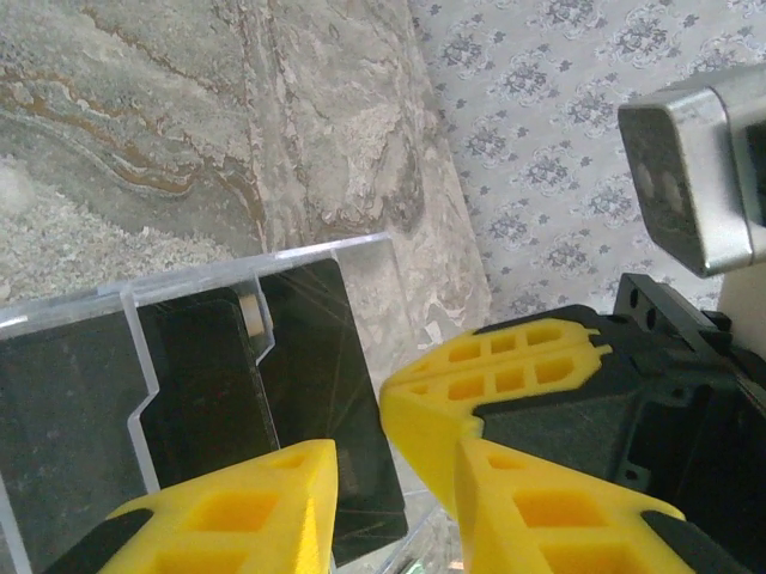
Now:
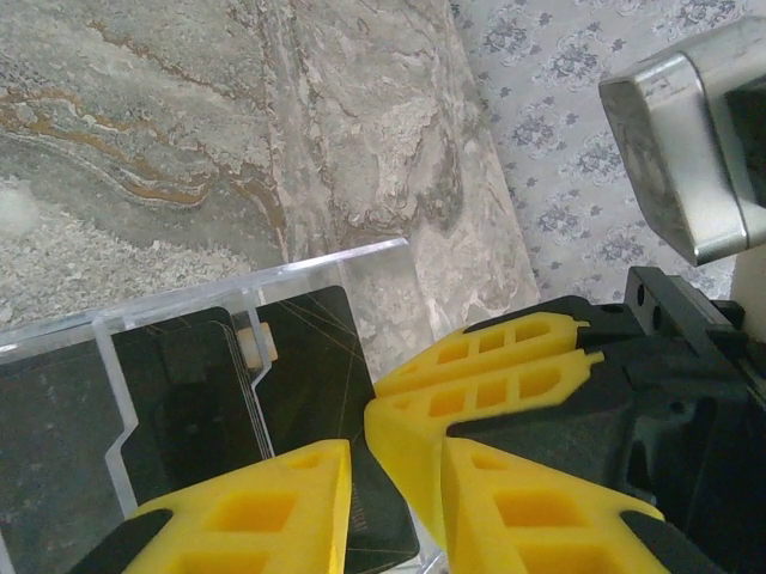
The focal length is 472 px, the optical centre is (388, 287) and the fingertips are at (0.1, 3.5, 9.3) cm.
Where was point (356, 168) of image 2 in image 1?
[328, 167]
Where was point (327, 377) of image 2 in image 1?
[320, 361]
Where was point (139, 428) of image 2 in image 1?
[159, 395]
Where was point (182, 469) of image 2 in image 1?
[191, 439]
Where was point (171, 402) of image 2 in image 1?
[182, 375]
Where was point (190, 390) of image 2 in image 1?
[200, 364]
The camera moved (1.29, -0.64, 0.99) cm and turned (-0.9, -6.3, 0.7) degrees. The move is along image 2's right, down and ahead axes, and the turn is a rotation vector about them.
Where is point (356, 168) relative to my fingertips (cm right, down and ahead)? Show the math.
Match in image 1: (328, 167)
Lens distortion: small
Corrected for the turn = (328, 167) rotated by (0.9, 6.3, -0.7) degrees = (379, 160)
Parallax in x = 379 - 356 = 23 px
Pixels from centre = 379 - 388 = -9 px
Depth = (focal length * move right - pixels from centre * move ahead) / parallax = (472 * 1.29 - (-9) * 0.99) / 23 = (608.88 - (-8.91)) / 23 = 617.79 / 23 = 26.9 cm
Right of the camera = (x - centre x) * depth / focal length = (356 - 388) * 26.9 / 472 = -1.8 cm
Down from the camera = (y - centre y) * depth / focal length = (168 - 287) * 26.9 / 472 = -6.8 cm
From the fingertips = (right, down, depth) - fingertips = (-1.8, -6.8, 26.9) - (0.1, 3.5, 9.3) = (-1.9, -10.3, 17.6) cm
Between the fingers? no
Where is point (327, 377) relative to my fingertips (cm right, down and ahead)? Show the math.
Match in image 1: (320, 361)
Lens distortion: small
Corrected for the turn = (320, 361) rotated by (0.9, 6.3, -0.7) degrees = (373, 353)
Parallax in x = 373 - 327 = 46 px
Pixels from centre = 373 - 388 = -15 px
Depth = (focal length * move right - pixels from centre * move ahead) / parallax = (472 * 1.29 - (-15) * 0.99) / 46 = (608.88 - (-14.85)) / 46 = 623.73 / 46 = 13.6 cm
Right of the camera = (x - centre x) * depth / focal length = (327 - 388) * 13.6 / 472 = -1.8 cm
Down from the camera = (y - centre y) * depth / focal length = (377 - 287) * 13.6 / 472 = 2.6 cm
From the fingertips = (right, down, depth) - fingertips = (-1.8, 2.6, 13.6) - (0.1, 3.5, 9.3) = (-1.9, -0.9, 4.3) cm
Between the fingers? no
